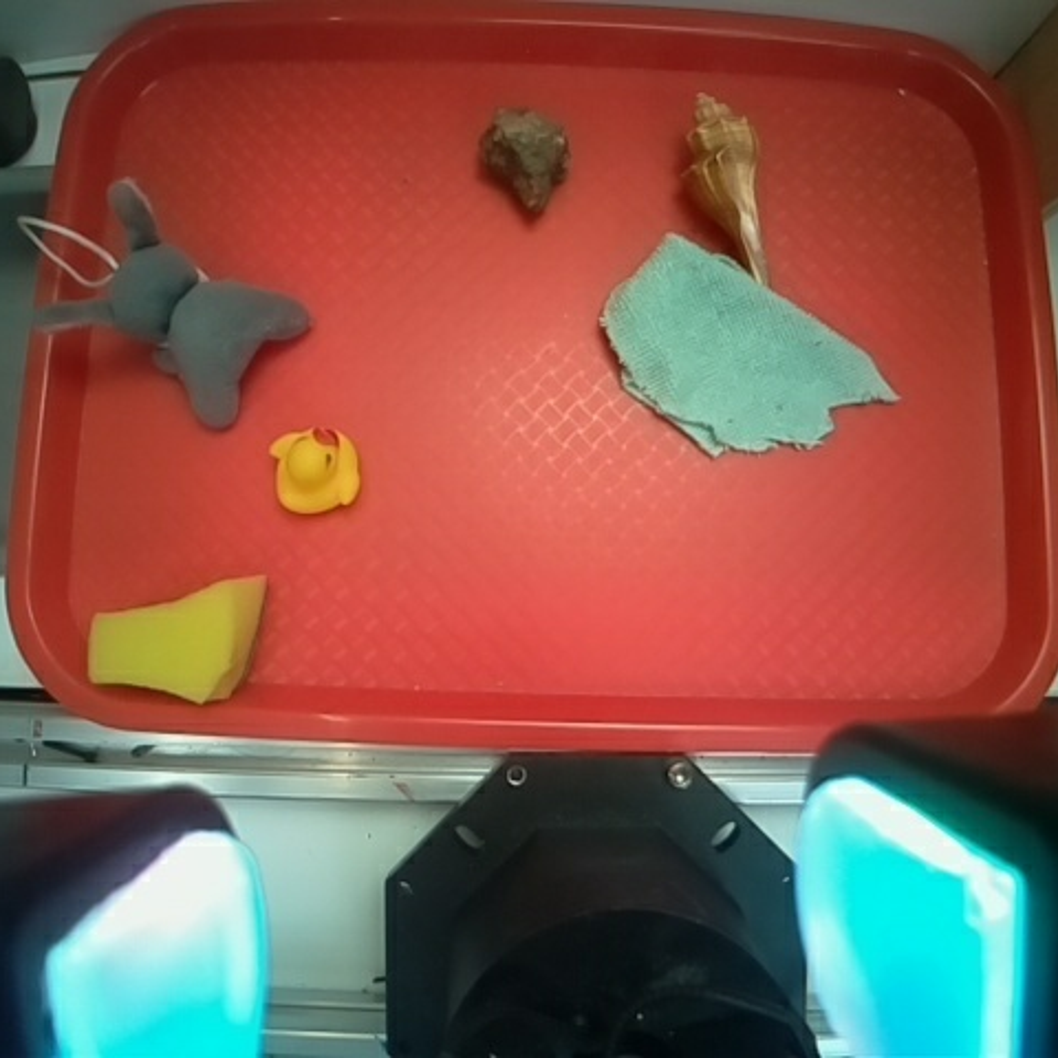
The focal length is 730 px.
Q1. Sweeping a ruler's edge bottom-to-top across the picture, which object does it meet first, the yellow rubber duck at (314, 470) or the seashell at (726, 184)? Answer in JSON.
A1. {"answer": "the yellow rubber duck"}

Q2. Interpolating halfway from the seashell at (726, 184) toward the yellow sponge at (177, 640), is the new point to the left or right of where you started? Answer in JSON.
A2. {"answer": "left"}

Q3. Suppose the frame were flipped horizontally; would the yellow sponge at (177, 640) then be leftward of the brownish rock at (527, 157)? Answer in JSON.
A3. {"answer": "no"}

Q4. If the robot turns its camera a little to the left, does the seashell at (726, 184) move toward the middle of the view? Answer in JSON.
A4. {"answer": "no"}

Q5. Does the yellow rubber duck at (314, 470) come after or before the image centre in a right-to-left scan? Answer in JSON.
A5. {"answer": "after"}

